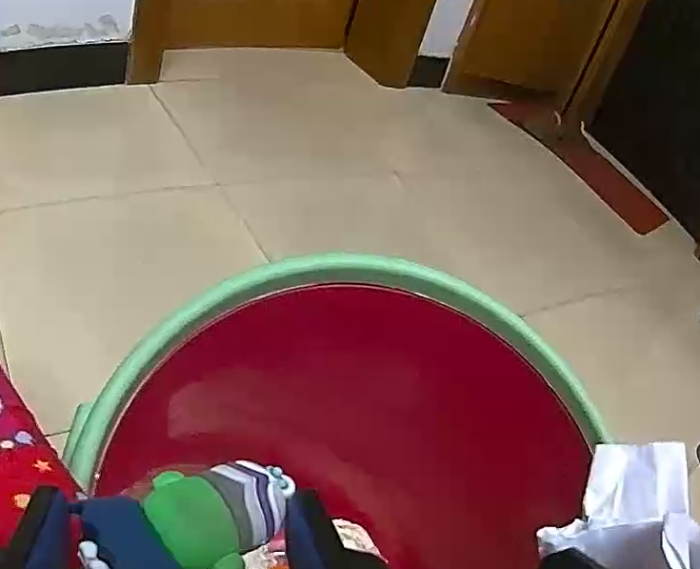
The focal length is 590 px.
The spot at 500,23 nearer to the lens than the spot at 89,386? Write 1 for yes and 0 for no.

0

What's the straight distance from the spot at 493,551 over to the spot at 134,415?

As the crow flies, the spot at 493,551 to the spot at 134,415 is 22.2 cm.

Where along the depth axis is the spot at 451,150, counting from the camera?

From where the picture was taken, the spot at 451,150 is about 174.9 cm away.

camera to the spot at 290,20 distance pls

The spot at 290,20 appears at a camera distance of 184.9 cm.

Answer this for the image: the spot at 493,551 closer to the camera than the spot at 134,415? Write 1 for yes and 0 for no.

0

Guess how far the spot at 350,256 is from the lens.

The z-distance from the camera to the spot at 350,256 is 27.4 cm.

